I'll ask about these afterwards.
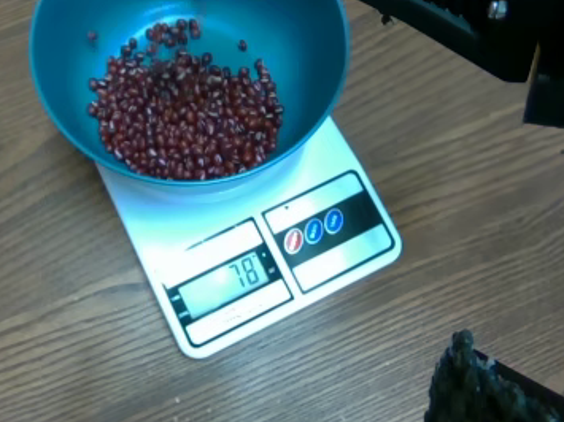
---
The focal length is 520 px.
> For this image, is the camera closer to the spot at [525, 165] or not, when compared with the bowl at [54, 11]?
nope
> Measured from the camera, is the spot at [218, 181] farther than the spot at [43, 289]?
nope
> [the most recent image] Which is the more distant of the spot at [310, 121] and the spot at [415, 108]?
spot at [415, 108]
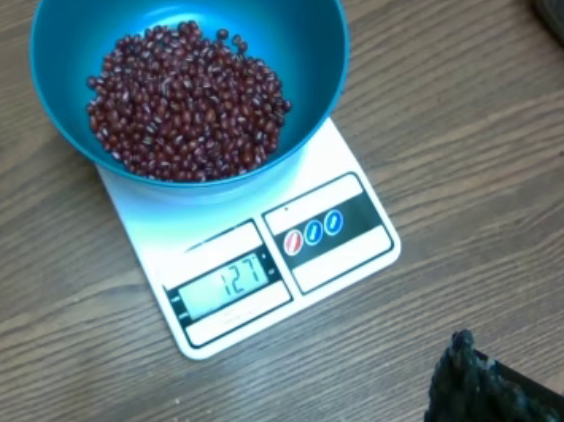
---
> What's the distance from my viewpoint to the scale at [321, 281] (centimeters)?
33
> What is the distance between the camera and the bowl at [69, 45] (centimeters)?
28
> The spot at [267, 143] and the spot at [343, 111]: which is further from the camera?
spot at [343, 111]
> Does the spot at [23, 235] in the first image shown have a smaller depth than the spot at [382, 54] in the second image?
yep
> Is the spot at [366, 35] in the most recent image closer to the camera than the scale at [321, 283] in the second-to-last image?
nope
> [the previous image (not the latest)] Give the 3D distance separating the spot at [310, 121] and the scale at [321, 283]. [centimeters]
10
